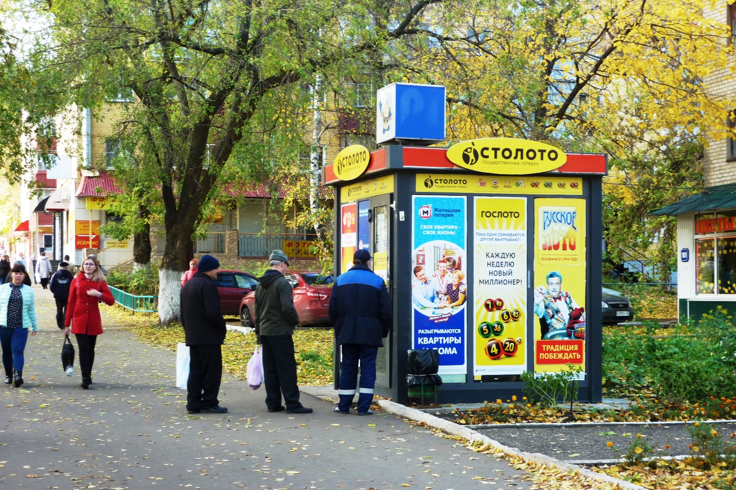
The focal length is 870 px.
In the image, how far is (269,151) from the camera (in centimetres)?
2012

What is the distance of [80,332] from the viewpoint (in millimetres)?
11492

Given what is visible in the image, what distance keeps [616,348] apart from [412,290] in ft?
11.1

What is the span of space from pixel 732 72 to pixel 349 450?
58.3ft

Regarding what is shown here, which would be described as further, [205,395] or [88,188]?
[88,188]

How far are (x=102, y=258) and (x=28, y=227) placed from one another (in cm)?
1922

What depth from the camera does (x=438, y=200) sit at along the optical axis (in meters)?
9.91

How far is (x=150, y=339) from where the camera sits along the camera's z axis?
64.2 ft

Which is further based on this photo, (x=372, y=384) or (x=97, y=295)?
(x=97, y=295)

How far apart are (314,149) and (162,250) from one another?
25.9 meters

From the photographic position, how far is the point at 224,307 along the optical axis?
945 inches

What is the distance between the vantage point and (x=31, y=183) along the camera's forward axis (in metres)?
20.6

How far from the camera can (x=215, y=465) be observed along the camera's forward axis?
691 centimetres

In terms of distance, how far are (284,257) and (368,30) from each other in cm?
892

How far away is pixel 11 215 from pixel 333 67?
69.5m

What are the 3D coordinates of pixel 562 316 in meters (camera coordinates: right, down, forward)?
(2.28, 0.84, 10.22)

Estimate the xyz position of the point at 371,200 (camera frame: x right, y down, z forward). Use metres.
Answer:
(0.04, -0.53, 10.49)

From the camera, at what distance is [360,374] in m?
9.97

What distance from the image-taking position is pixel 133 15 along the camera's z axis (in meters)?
18.2

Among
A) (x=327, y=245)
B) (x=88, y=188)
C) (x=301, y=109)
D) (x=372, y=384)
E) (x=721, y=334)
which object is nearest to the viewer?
(x=372, y=384)

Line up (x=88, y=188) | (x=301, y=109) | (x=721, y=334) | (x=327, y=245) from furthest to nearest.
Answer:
(x=88, y=188) > (x=327, y=245) > (x=301, y=109) > (x=721, y=334)

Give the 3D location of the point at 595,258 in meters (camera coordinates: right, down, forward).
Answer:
(2.69, 0.16, 10.30)
